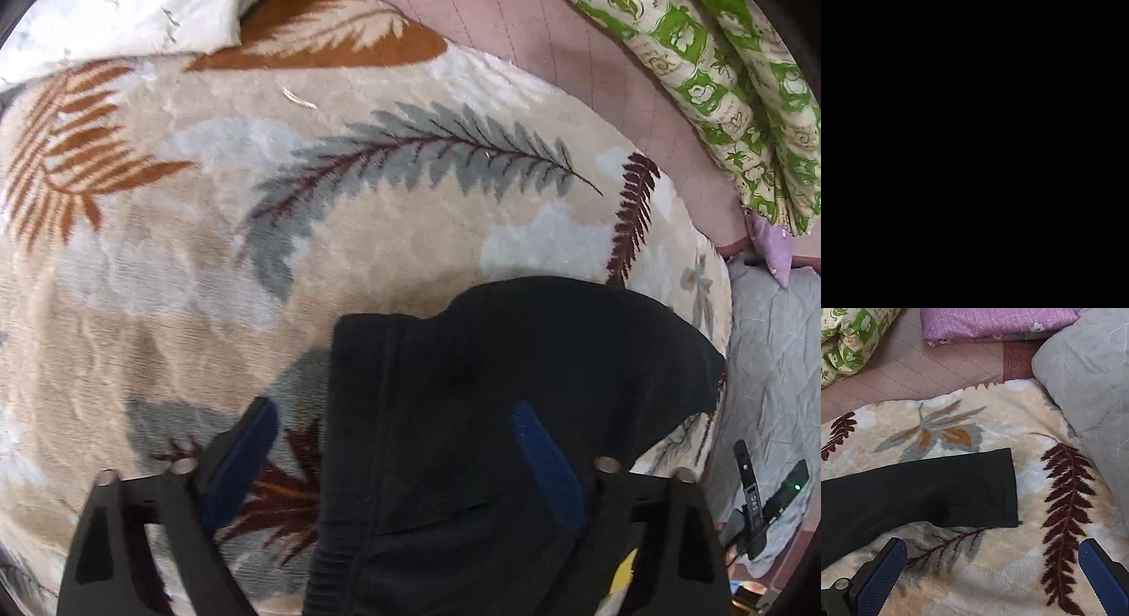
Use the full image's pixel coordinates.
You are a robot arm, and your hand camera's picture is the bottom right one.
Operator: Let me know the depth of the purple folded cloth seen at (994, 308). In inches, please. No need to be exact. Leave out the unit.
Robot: 10
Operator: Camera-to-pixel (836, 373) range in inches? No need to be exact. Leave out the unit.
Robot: 10
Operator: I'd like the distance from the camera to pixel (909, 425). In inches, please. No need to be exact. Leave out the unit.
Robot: 13
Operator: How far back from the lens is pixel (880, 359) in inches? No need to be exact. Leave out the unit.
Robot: 12
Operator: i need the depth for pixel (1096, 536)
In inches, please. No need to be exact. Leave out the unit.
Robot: 7
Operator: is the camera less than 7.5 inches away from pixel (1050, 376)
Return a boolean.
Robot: false
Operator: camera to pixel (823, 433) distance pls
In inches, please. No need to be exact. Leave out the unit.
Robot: 13
